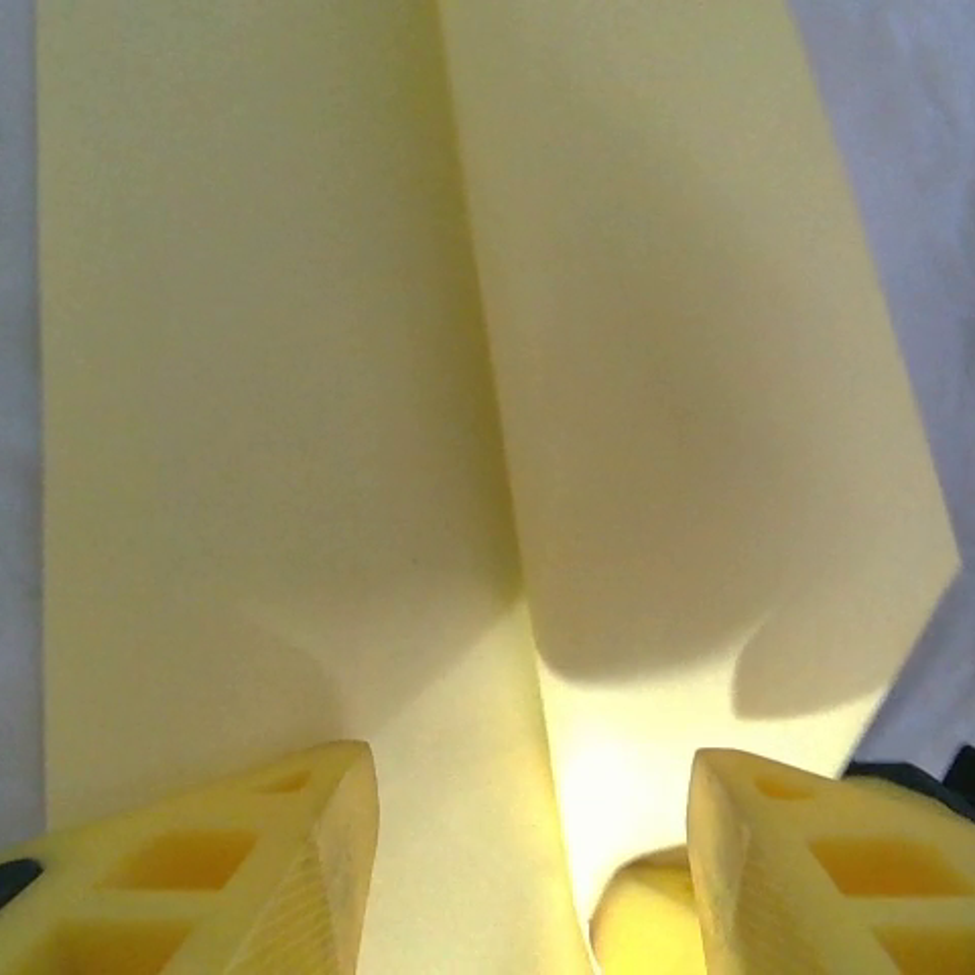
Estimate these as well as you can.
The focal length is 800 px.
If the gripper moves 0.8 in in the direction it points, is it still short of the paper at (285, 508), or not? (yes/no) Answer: No
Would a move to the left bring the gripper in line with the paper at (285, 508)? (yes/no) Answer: Yes
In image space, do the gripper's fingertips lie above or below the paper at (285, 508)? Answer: Below
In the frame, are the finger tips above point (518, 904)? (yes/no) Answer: Yes
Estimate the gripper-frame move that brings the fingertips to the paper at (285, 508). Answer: Left: 1.1 in; up: 1.3 in; forward: 0.3 in
